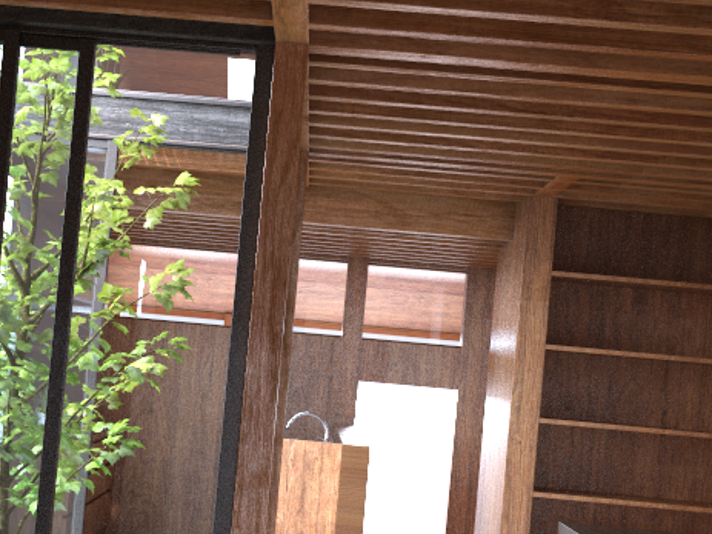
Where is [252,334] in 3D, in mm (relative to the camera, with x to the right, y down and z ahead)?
(-312, 205, 4104)

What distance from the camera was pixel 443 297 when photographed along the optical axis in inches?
380

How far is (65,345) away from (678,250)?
4.29 meters

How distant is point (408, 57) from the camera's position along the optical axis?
4.25m

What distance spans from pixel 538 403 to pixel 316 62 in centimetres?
315

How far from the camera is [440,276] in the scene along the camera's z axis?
380 inches

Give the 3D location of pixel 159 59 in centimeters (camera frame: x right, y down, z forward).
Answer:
(-91, -96, 629)

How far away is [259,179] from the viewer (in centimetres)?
419

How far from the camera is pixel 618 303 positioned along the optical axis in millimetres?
7482

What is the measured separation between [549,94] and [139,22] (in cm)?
143

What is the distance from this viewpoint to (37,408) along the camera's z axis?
414 cm

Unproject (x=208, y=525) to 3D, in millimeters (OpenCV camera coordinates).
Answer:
(-1030, 1806, 9414)

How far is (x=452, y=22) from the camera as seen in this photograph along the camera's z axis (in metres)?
3.93

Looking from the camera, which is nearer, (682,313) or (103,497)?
(682,313)

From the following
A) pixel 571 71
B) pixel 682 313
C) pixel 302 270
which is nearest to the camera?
pixel 571 71

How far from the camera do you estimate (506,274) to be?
764cm

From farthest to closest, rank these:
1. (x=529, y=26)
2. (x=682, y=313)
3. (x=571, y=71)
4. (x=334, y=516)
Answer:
(x=682, y=313), (x=334, y=516), (x=571, y=71), (x=529, y=26)

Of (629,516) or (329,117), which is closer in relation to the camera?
(329,117)

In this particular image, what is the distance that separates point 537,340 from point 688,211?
1.11 m

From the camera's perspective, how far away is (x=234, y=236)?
8.84 meters

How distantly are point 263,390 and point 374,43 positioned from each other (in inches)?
43.3

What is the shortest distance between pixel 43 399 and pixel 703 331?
4.38 m

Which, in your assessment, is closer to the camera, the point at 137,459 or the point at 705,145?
the point at 705,145
